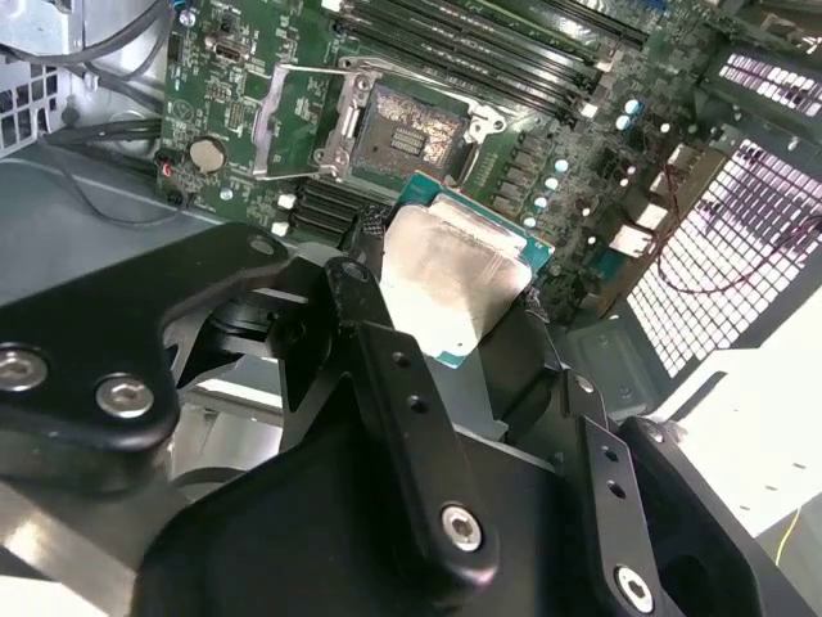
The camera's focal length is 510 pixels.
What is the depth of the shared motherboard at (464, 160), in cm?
30.5
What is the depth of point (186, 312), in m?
0.080
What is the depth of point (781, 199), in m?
0.233
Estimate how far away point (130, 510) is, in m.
0.058
